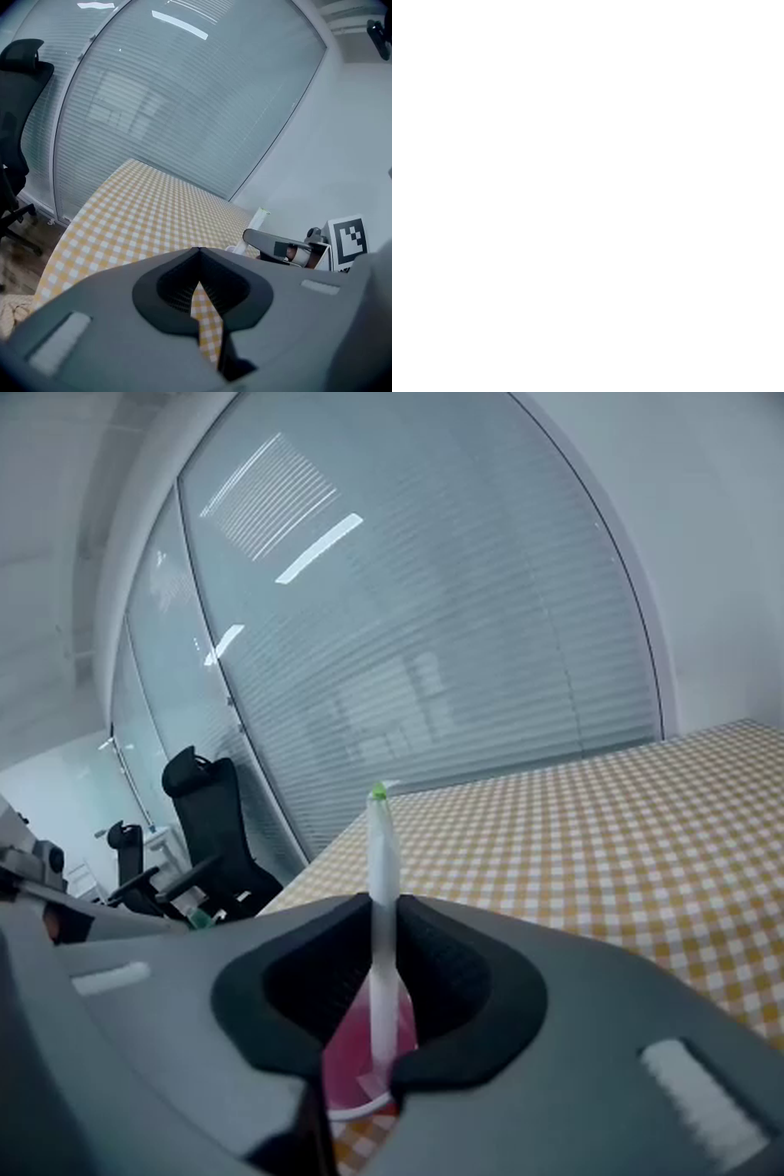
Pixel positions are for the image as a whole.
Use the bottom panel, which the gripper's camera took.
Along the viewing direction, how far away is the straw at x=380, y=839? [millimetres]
99
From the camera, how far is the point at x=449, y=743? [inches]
20
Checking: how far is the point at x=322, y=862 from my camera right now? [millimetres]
399
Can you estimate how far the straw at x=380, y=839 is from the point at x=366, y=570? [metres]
0.57
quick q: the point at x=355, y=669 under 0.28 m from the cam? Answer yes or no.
No.
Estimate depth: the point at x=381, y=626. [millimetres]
474
